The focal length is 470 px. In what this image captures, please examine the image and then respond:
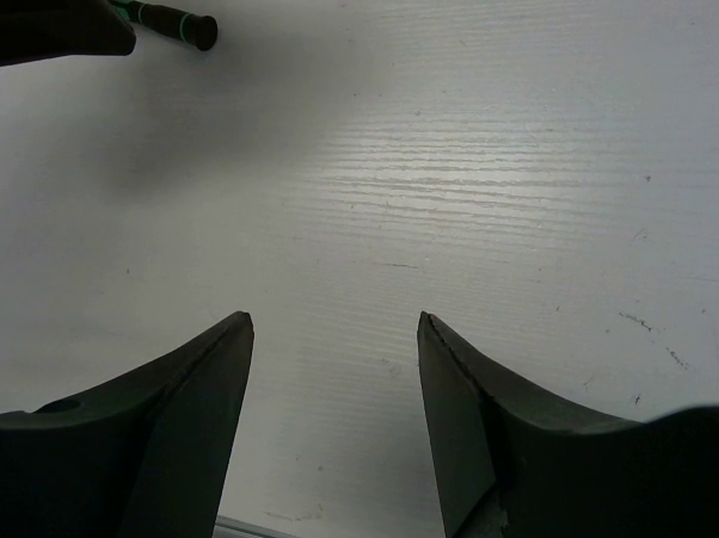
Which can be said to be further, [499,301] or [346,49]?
[346,49]

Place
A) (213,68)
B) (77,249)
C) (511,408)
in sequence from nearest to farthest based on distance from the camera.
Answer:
(511,408) < (213,68) < (77,249)

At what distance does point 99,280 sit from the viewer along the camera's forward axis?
294 millimetres

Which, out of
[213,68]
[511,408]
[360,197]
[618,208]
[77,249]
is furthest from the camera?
[77,249]

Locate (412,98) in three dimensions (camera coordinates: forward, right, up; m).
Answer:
(0.247, 0.028, 0.090)

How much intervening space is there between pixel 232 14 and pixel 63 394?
262 millimetres

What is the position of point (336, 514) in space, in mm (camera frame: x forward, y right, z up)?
(248, -13, -132)

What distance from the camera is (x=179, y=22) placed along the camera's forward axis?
0.269 metres

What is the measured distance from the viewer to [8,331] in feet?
1.023

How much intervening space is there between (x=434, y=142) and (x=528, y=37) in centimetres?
6.9

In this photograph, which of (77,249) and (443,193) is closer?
(443,193)

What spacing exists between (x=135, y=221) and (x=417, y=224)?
17.5 cm

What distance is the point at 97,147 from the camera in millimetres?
299

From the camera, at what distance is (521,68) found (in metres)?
0.234

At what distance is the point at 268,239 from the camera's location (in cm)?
26.5

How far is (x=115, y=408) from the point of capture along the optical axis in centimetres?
7.3

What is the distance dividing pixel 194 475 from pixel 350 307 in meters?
0.159

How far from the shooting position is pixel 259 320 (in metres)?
0.264

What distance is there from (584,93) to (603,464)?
22.4 centimetres

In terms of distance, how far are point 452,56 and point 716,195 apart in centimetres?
14.0

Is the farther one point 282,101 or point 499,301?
point 282,101

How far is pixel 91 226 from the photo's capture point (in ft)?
0.976

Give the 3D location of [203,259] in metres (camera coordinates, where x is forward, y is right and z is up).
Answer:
(0.275, -0.092, 0.006)
